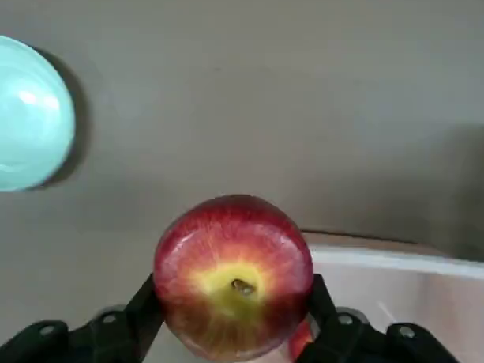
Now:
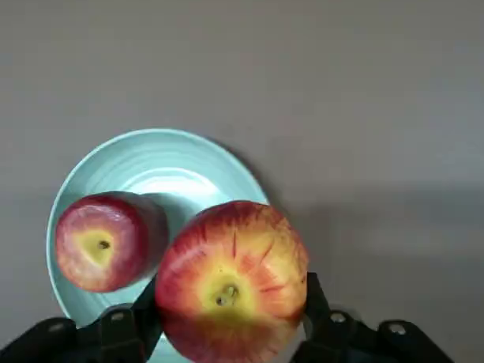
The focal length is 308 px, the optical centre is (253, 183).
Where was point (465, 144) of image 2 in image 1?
[190, 74]
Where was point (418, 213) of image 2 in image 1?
[162, 111]
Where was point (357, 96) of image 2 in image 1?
[132, 37]
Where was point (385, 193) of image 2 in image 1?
[145, 98]
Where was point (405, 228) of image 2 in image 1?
[155, 119]
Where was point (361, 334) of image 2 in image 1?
on the gripper
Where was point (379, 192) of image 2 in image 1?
[141, 97]
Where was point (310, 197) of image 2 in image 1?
[102, 96]
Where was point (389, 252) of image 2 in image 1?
[145, 132]
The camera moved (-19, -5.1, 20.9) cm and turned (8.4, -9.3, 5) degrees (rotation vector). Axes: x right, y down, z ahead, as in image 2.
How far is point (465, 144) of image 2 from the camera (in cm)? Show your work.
Same point in image 1: (190, 74)
Lens distortion: small
Corrected for the turn = (190, 74) rotated by (-8.4, 9.3, -5) degrees = (236, 128)
Shift in x = 236 - 465 = -229 px
Pixels from centre = 236 - 253 = -17 px
Depth = (focal length · move right - pixels from centre · move ahead) / shift = (308 · (-19) - (-17) · 20.9) / (-229) = (-5852 - (-355.3)) / (-229) = -5496.7 / (-229) = 24.0 cm
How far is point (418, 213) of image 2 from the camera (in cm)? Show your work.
Same point in image 1: (162, 111)
Lens distortion: small
Corrected for the turn = (162, 111) rotated by (-8.4, 9.3, -5) degrees = (212, 165)
Shift in x = 212 - 418 = -206 px
Pixels from centre = 212 - 253 = -41 px
Depth = (focal length · move right - pixels from centre · move ahead) / shift = (308 · (-19) - (-41) · 20.9) / (-206) = (-5852 - (-856.9)) / (-206) = -4995.1 / (-206) = 24.2 cm
